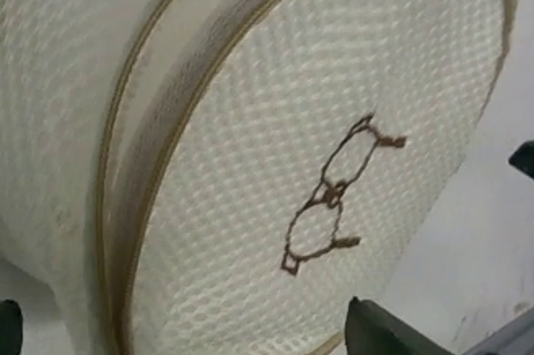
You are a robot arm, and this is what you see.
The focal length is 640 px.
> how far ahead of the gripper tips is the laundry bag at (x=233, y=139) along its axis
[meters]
Around 0.031 metres forward.
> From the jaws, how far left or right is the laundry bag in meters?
Around 0.010 metres to the right.
